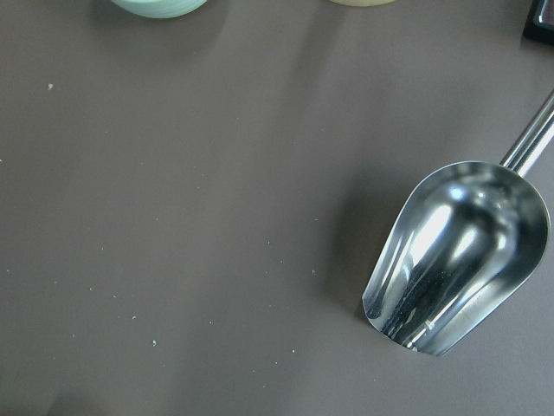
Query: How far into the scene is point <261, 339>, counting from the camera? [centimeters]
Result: 31.5
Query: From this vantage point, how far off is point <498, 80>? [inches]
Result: 13.1
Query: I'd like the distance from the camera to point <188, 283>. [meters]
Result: 0.328
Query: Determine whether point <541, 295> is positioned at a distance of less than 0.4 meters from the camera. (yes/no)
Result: Yes
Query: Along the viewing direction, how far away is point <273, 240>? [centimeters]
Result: 32.8
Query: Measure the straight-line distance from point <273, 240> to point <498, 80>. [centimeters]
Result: 23.1
